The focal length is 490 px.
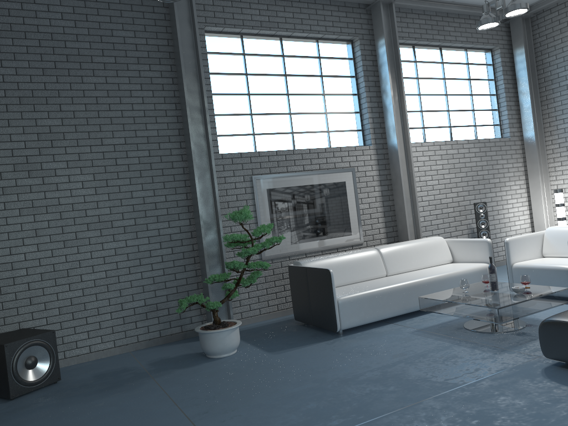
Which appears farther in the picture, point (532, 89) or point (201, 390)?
point (532, 89)

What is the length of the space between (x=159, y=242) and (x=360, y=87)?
11.4 ft

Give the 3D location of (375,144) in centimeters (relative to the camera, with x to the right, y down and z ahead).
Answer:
(125, -93, 671)

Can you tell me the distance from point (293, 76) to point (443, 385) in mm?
4412

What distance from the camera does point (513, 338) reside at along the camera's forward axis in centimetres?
402

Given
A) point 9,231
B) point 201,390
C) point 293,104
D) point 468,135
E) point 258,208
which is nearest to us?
point 201,390

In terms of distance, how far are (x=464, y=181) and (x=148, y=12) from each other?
16.4 ft

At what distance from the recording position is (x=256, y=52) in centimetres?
619

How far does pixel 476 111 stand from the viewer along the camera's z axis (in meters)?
7.92

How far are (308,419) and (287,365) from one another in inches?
42.2

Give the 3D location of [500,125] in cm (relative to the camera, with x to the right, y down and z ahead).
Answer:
(355, -144, 809)

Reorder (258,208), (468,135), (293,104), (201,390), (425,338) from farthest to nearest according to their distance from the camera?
(468,135) > (293,104) > (258,208) > (425,338) > (201,390)

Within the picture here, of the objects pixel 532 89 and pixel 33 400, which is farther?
pixel 532 89

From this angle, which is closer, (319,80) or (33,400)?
(33,400)

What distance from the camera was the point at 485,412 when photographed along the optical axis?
276cm

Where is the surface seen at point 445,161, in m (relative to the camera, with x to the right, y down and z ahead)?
(2.39, -0.76, 7.29)

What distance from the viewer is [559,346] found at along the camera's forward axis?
322 centimetres

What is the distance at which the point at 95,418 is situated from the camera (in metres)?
3.38

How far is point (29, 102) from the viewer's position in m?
4.82

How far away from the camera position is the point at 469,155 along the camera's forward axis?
753 centimetres

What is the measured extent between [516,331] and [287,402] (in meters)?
2.19

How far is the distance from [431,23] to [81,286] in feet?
19.7

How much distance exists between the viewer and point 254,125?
6.12 m
